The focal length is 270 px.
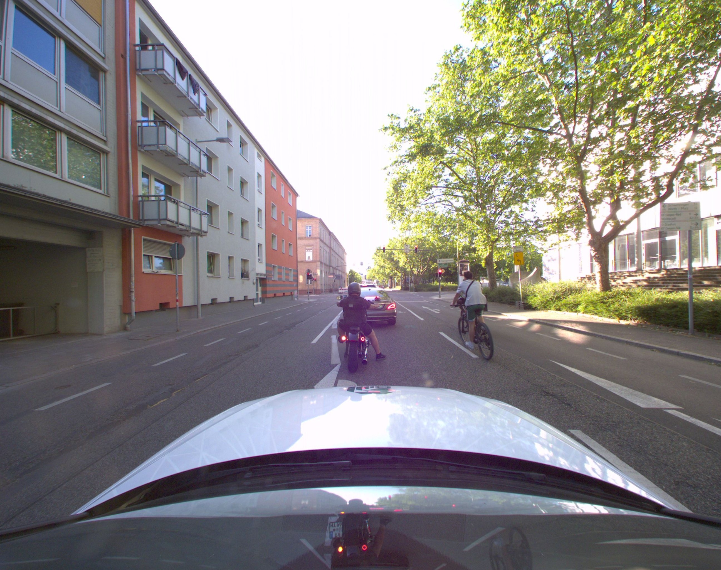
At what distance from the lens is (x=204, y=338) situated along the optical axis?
28.2ft

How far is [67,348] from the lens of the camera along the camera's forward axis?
714cm

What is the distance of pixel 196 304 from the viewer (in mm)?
13212

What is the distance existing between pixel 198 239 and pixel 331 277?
4773cm

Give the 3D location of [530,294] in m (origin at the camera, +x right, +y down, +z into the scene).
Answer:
(9.04, 0.58, 14.76)

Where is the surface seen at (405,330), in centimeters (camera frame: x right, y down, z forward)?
(134, 154, 901)

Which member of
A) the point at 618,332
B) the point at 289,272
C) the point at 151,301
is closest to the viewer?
the point at 618,332

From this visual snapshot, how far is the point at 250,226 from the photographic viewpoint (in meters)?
19.4

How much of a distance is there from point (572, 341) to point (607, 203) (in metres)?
9.06

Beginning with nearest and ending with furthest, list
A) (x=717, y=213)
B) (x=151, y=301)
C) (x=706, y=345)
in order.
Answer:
1. (x=706, y=345)
2. (x=151, y=301)
3. (x=717, y=213)

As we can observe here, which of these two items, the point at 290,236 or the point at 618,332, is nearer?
the point at 618,332

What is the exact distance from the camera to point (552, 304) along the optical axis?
12945mm

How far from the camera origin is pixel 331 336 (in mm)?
8349

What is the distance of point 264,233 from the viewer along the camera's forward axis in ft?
72.8

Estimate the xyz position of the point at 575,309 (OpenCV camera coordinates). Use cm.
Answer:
(905, 112, 1164)

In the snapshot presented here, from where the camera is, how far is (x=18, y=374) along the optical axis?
5.20m

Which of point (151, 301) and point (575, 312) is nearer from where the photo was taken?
point (151, 301)

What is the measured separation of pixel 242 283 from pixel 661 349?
1918 centimetres

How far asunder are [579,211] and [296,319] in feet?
50.0

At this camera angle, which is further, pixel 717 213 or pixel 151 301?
pixel 717 213

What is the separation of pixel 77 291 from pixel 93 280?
0.80 meters

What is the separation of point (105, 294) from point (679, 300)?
18.0 m

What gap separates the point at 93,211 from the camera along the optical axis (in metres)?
7.66
